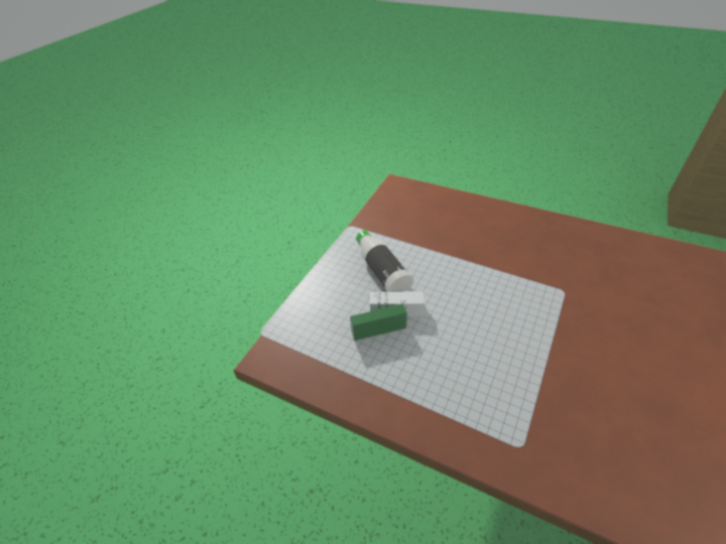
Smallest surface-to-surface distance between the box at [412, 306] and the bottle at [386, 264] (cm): 0.9
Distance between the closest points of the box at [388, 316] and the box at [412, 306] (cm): 0.6
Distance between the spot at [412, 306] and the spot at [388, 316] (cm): 5.6
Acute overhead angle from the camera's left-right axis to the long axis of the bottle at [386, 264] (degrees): 63
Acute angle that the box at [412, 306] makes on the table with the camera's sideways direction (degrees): 2
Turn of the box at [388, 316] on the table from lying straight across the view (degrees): 15
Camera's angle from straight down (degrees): 45
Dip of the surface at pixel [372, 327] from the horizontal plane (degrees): 90
